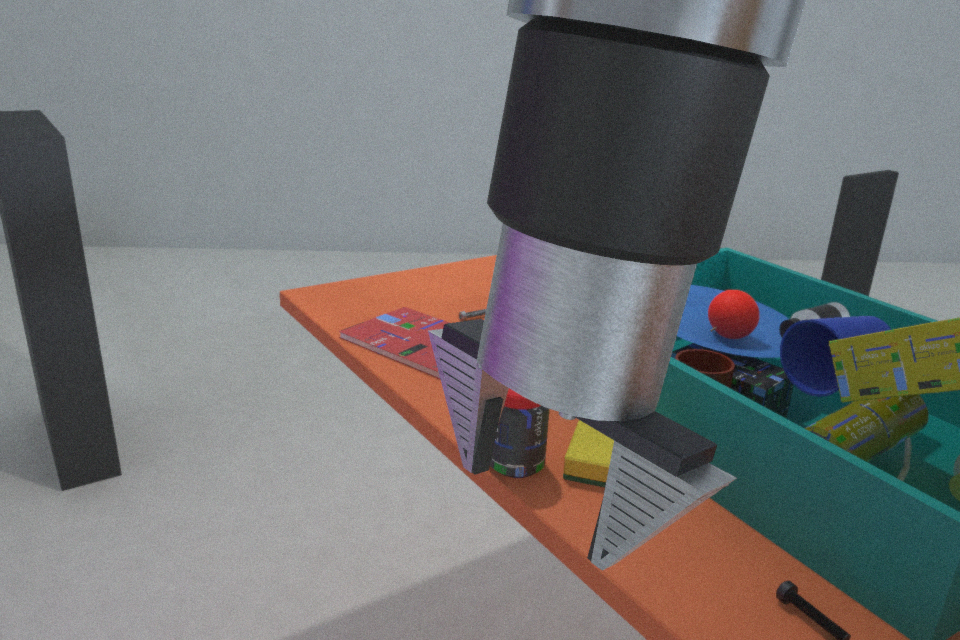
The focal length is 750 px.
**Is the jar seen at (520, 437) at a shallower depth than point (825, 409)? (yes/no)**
Yes

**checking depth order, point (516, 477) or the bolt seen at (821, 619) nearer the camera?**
The bolt seen at (821, 619)

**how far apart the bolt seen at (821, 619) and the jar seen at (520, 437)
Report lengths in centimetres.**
~31.3 centimeters

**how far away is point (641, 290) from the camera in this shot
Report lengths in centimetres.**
~19.2 centimeters

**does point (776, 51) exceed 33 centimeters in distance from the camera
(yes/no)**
No

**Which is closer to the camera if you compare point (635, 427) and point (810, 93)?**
Point (635, 427)

